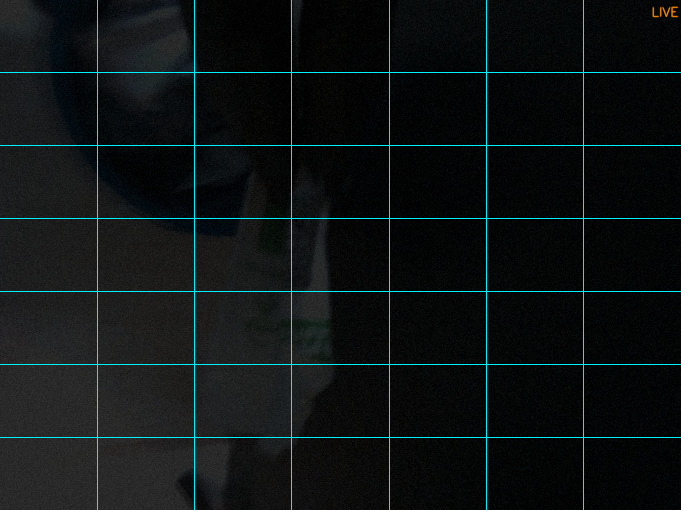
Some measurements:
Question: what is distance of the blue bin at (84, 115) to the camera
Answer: 429 millimetres.

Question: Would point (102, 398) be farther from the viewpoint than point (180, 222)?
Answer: Yes.

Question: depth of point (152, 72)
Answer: 438 millimetres.

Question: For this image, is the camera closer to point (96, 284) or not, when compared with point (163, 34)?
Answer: No.

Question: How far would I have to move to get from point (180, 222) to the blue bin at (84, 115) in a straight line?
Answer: 138 millimetres.

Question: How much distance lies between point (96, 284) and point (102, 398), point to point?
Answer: 172 millimetres.

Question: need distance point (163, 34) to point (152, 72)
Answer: 40 millimetres.

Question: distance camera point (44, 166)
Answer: 553 millimetres.

